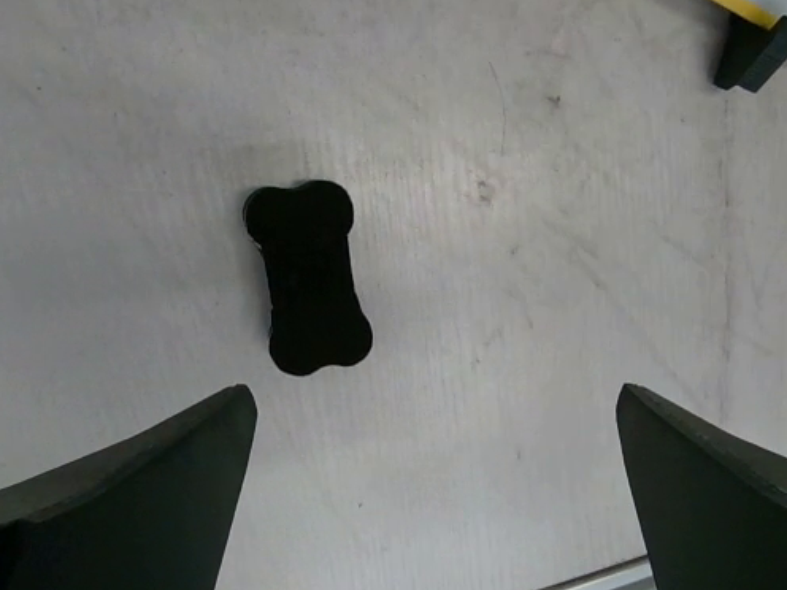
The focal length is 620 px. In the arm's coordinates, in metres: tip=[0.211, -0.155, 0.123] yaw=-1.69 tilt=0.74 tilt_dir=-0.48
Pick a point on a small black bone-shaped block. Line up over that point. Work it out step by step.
Small black bone-shaped block: pixel (310, 279)
Going straight down, the gripper lands at: (361, 320)
Offset right in the image ≈ -0.018 m
Offset up in the image ≈ 0.017 m
Image right, in the arm's axes = (cos(yaw), sin(yaw)) = (cos(-1.69), sin(-1.69)) = (-0.119, -0.993)
Image up, in the arm's axes = (-sin(yaw), cos(yaw)) = (0.993, -0.119)
Move = offset right * image right + offset up * image up = -0.018 * (-0.119, -0.993) + 0.017 * (0.993, -0.119) = (0.019, 0.016) m
Target = tip + move = (0.211, -0.155) + (0.019, 0.016) = (0.230, -0.139) m
Length of the move = sqrt(0.019^2 + 0.016^2) = 0.025 m
Lined up to begin with (within 0.02 m)? 0.025 >= 0.02, so no
